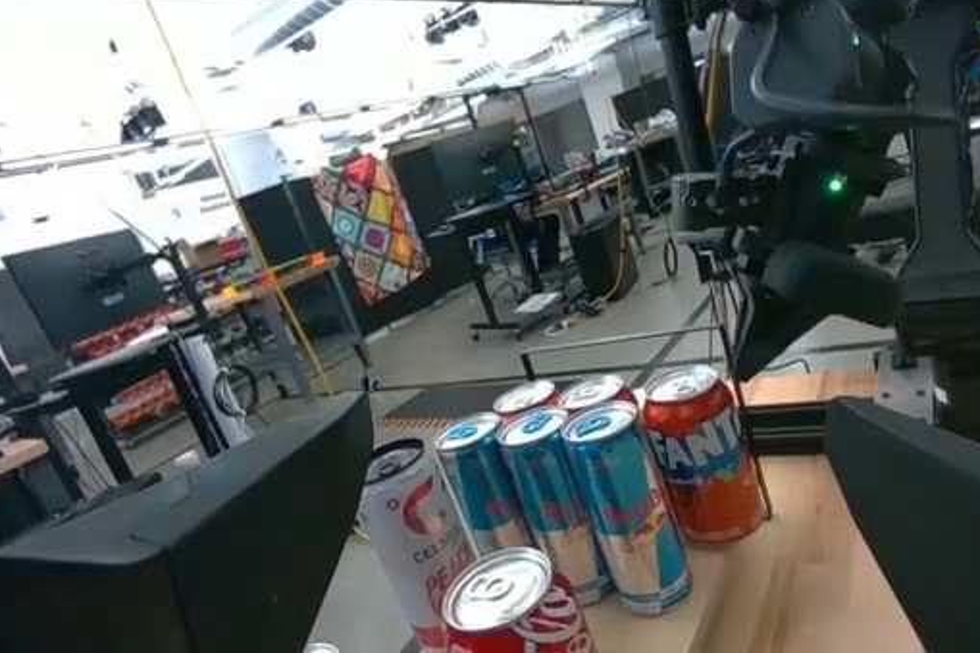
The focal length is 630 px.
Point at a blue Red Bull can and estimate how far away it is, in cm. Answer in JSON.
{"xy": [609, 457], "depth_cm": 38.4}
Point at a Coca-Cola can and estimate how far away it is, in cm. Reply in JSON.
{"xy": [511, 611], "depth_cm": 27.4}
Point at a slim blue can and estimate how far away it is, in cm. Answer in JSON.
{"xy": [468, 447], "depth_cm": 44.1}
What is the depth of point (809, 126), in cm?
32.3
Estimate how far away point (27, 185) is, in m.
4.491
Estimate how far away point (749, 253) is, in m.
0.385
